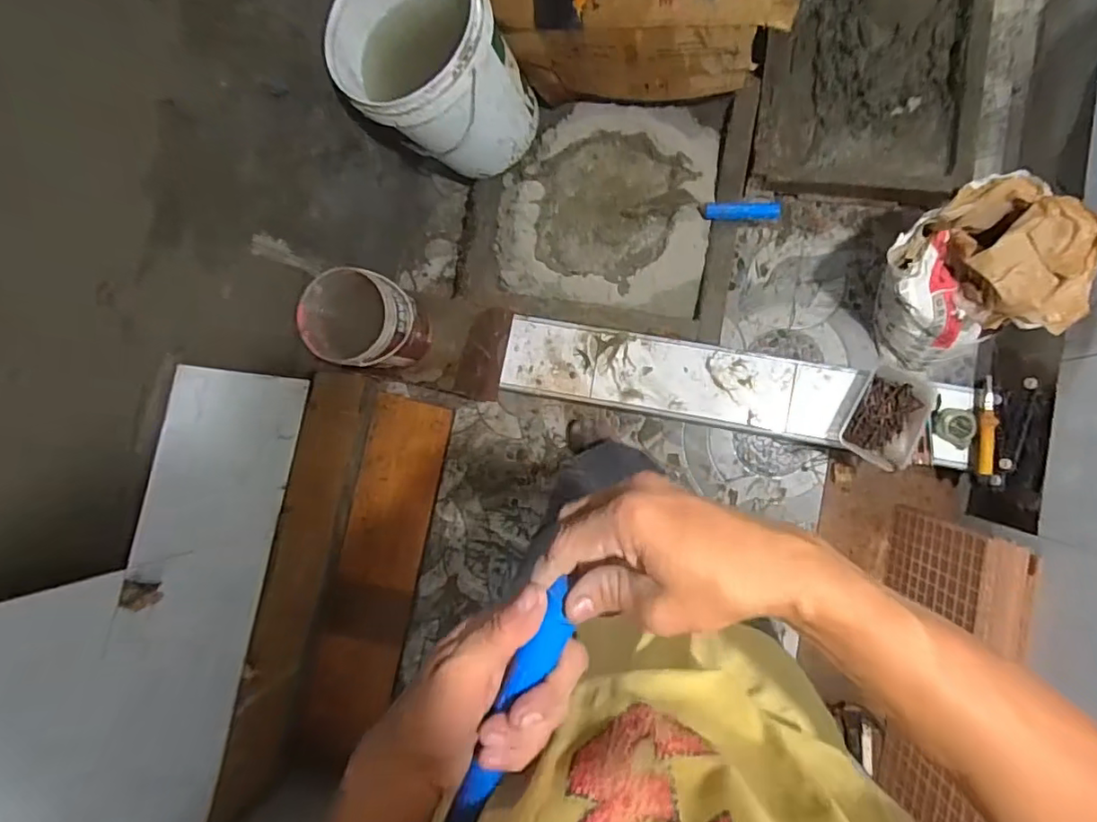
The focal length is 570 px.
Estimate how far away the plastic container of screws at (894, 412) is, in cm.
106.8
